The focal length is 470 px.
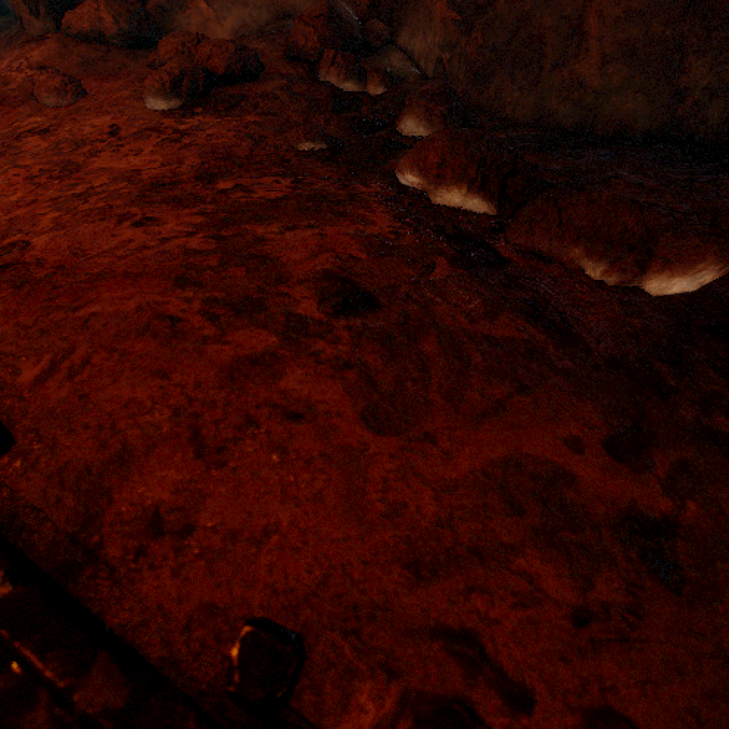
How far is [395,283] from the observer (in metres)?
0.86

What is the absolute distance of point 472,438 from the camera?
61 cm

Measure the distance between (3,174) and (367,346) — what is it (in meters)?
1.64

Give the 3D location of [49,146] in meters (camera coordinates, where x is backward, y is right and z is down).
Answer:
(-1.84, -1.17, -0.82)

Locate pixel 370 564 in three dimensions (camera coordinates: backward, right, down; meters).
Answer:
(-0.51, 0.01, 0.21)

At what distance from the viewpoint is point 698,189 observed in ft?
4.25

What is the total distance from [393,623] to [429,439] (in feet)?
0.74

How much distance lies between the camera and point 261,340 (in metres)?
0.71

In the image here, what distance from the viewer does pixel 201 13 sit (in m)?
2.76

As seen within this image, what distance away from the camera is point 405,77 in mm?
2179

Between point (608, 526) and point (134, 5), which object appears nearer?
point (608, 526)

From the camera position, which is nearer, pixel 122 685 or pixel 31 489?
pixel 122 685

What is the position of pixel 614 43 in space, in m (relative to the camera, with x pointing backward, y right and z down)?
(-1.60, 0.91, -1.17)

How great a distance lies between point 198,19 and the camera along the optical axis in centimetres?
278

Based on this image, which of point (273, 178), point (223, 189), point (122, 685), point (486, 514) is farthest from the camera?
point (273, 178)

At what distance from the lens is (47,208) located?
133cm

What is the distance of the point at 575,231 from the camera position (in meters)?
0.99

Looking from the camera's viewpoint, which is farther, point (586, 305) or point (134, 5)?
point (134, 5)

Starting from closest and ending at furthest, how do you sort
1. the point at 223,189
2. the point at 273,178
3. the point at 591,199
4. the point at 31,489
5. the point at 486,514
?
the point at 486,514 → the point at 31,489 → the point at 591,199 → the point at 223,189 → the point at 273,178

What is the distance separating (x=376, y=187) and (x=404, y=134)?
619 mm

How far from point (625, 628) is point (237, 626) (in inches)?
15.8

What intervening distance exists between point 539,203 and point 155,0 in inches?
111

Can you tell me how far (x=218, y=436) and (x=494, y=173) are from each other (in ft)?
3.18
